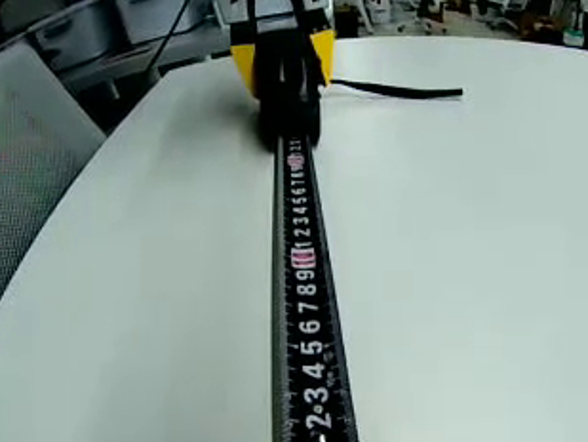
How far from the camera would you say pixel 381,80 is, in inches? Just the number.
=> 16.6
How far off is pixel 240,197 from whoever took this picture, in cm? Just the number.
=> 26.0
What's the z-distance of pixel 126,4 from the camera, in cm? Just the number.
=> 116.6
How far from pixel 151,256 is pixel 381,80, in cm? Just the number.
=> 31.9
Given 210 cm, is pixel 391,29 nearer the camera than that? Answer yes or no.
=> no
